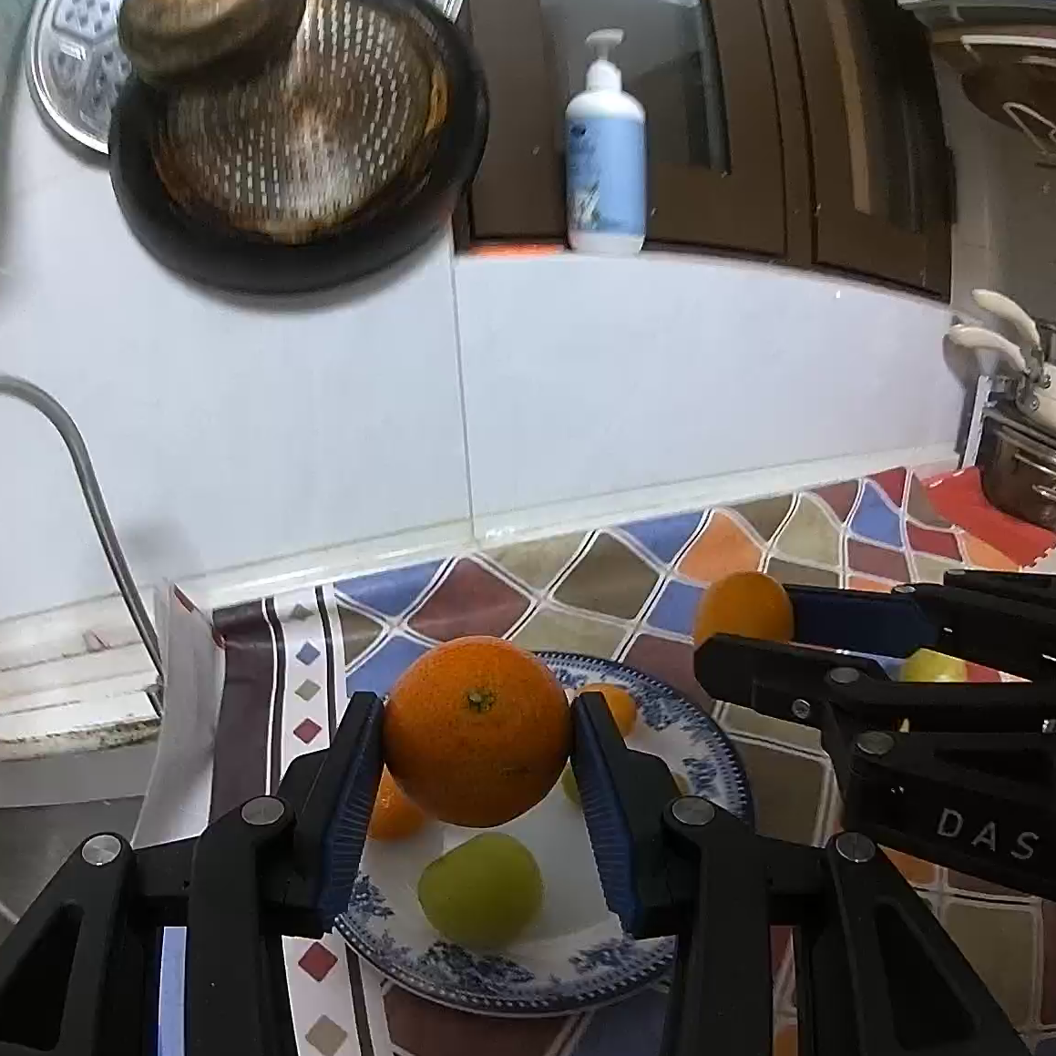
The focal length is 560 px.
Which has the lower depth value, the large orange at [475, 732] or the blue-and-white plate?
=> The large orange is the nearer one.
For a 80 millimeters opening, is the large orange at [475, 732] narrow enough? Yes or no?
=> Yes
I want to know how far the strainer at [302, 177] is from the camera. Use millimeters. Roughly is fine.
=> Approximately 235 millimeters.
